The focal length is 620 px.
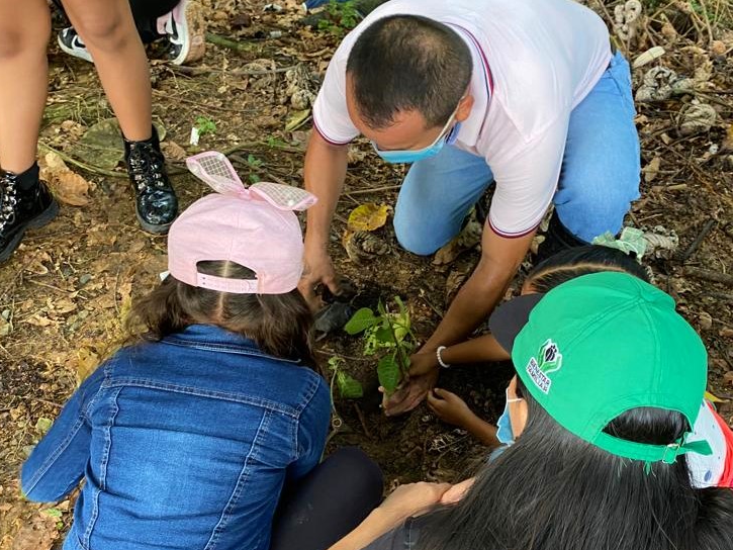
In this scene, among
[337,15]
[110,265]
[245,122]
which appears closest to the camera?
[110,265]

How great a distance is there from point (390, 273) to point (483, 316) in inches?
26.2

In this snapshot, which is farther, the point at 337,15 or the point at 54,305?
the point at 337,15

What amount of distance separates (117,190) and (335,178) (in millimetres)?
1160

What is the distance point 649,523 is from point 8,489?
6.75 feet

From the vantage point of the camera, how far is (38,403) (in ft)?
7.60

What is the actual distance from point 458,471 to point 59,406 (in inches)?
57.6

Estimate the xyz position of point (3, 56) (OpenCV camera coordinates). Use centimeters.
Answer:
(-128, -78, 230)

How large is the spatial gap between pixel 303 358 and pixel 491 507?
687 mm

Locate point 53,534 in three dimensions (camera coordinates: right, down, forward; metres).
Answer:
(-1.01, 0.84, 2.08)

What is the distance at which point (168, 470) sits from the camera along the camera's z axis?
4.59 ft

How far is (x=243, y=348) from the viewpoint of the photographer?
1.52 meters

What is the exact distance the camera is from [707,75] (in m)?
3.38

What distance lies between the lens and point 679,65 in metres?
3.49

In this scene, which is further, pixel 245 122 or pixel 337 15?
pixel 337 15

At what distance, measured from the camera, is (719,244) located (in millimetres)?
2814

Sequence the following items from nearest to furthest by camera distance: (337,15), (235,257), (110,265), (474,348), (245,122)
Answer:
(235,257)
(474,348)
(110,265)
(245,122)
(337,15)

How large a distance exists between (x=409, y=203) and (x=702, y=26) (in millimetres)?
2435

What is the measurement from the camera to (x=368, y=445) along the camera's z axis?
2334mm

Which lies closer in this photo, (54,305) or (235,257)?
(235,257)

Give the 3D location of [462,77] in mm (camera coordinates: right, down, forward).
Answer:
(260, -531, 1654)

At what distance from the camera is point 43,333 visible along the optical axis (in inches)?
97.3

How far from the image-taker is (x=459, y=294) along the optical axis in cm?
215
